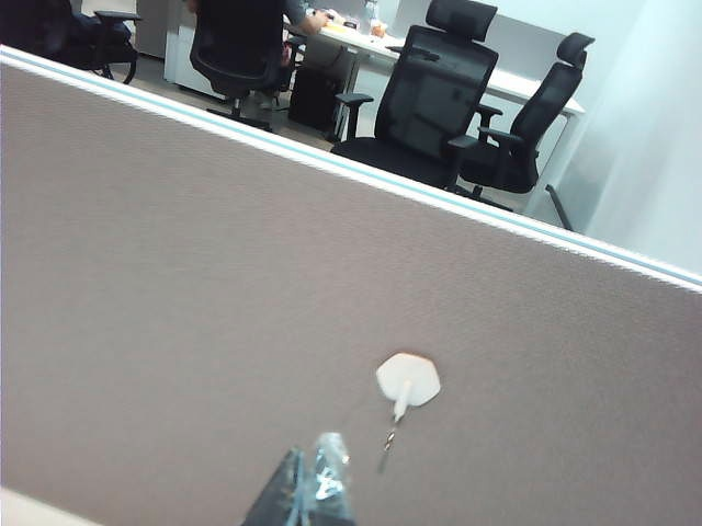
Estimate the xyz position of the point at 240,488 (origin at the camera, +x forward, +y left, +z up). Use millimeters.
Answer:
(315, 73, -143)

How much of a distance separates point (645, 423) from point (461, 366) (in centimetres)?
8.7

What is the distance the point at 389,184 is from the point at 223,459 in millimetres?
206

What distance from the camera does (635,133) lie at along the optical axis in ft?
9.123

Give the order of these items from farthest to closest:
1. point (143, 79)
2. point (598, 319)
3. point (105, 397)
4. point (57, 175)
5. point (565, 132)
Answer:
point (143, 79), point (565, 132), point (105, 397), point (57, 175), point (598, 319)

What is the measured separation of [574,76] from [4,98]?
2932 millimetres

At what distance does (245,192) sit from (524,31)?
12.138 ft

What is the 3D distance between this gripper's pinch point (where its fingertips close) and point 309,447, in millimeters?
204

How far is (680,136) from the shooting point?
2312mm

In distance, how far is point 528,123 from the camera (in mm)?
2803

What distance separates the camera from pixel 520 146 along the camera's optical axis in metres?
2.750

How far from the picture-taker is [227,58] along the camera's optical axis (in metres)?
2.612

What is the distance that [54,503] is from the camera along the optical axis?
37.3 cm

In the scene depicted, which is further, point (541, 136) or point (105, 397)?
point (541, 136)

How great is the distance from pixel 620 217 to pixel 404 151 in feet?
3.864

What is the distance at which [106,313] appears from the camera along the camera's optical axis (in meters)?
0.269

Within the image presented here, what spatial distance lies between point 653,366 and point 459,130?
2.329 meters

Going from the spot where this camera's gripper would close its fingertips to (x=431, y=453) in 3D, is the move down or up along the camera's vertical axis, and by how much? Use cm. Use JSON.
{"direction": "down", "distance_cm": 6.6}

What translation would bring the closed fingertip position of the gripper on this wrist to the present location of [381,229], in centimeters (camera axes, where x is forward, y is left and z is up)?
(11.8, -1.9, 5.1)

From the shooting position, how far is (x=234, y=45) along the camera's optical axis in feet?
8.477

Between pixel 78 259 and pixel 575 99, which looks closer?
pixel 78 259

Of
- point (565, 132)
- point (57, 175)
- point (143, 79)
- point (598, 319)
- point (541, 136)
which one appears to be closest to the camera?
point (598, 319)

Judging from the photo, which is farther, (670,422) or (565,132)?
(565,132)

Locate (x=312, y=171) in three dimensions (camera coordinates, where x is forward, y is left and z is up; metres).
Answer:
(0.207, 0.019, 0.037)

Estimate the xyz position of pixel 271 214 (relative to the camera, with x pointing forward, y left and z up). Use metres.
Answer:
(0.220, 0.038, 0.021)

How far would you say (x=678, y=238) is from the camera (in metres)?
2.054

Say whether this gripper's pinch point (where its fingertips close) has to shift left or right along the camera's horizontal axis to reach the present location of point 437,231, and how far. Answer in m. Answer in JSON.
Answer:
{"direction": "right", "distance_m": 0.042}
